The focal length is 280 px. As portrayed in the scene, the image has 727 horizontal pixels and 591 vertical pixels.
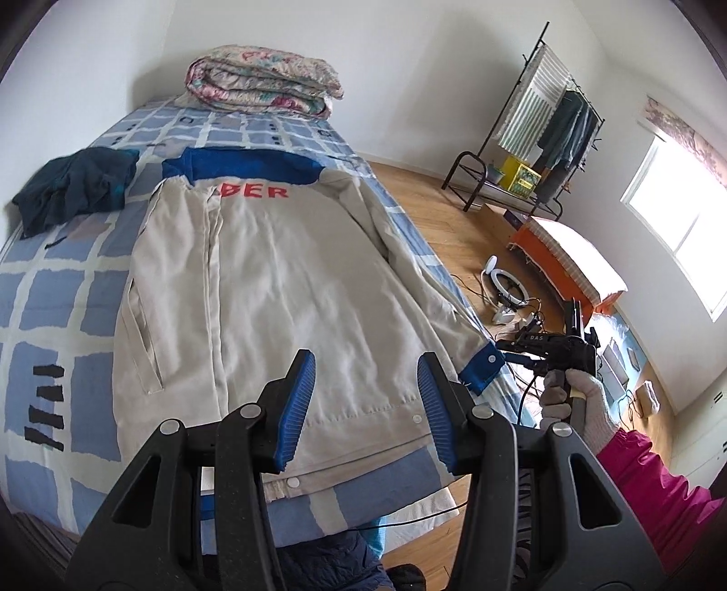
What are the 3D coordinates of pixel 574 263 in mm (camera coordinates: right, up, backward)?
(1229, 141, -1319)

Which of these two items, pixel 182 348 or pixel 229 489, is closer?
pixel 229 489

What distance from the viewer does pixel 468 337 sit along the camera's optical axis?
427mm

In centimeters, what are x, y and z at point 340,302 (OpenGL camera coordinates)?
(-3.9, -2.2, -41.0)

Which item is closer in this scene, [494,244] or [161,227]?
[161,227]

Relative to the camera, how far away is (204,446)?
0.213ft

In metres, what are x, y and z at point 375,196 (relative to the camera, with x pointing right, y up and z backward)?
(0.017, 0.192, -0.568)

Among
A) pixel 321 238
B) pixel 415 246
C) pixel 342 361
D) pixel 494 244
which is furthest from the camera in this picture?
pixel 494 244

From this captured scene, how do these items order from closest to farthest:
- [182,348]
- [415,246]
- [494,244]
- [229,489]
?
[229,489], [182,348], [415,246], [494,244]

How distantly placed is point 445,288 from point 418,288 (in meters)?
0.101

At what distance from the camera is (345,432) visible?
27.8cm

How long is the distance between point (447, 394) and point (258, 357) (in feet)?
0.879

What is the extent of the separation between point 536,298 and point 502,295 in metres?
0.350

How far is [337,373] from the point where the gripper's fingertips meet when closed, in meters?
0.213

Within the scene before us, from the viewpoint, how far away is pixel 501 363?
0.409 metres

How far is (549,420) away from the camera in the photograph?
29.0 cm

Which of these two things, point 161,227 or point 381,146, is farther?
point 381,146

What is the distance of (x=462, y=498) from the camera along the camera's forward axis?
1.736 feet

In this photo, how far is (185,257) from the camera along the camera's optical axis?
13.73 inches

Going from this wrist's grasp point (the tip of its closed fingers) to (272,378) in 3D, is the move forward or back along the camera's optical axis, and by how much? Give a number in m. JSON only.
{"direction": "forward", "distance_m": 0.162}

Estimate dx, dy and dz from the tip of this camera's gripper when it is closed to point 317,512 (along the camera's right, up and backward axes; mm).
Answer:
(-49, -190, -77)

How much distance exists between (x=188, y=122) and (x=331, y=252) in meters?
0.878

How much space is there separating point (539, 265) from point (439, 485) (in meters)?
1.666

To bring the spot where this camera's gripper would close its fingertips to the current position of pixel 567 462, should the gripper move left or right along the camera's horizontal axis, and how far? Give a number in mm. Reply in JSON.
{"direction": "right", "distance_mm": 59}

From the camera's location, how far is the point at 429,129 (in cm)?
197.8

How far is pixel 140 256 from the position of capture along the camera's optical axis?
0.297 meters

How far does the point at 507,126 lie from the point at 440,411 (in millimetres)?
2235
